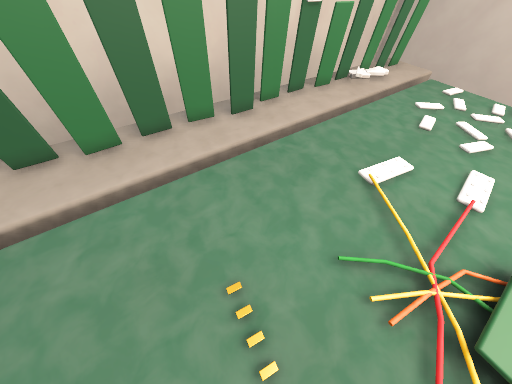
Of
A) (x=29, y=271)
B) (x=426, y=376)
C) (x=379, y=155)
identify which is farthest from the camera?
(x=379, y=155)

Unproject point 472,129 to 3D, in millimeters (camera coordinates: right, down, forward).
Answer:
(613, -177, 578)

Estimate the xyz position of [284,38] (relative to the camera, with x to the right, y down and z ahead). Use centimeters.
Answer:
(7.7, -41.5, 55.1)

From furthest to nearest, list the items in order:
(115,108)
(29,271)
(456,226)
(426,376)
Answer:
(115,108) > (456,226) > (29,271) > (426,376)

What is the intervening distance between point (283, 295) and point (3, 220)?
45.9 cm

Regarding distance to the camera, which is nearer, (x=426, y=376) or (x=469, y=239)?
(x=426, y=376)

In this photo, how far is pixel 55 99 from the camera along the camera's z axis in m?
0.36

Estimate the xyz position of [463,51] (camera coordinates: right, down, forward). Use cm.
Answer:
(120.4, -81.5, 118.4)

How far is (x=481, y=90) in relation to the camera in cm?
118.9

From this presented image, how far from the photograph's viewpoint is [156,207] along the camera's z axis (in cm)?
36.2

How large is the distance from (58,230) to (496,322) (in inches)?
24.04

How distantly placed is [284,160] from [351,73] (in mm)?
611

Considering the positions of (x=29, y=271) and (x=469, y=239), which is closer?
(x=29, y=271)

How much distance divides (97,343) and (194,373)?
118mm

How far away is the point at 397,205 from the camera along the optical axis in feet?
1.29

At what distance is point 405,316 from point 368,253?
0.09 m

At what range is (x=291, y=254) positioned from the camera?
31.7cm

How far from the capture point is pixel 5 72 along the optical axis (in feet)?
1.91

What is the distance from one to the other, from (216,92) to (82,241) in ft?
2.89

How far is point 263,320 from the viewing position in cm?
25.7

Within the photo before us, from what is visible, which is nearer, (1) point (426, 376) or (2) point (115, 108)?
(1) point (426, 376)

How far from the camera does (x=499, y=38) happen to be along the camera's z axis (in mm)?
1065

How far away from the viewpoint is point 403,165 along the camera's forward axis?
457mm
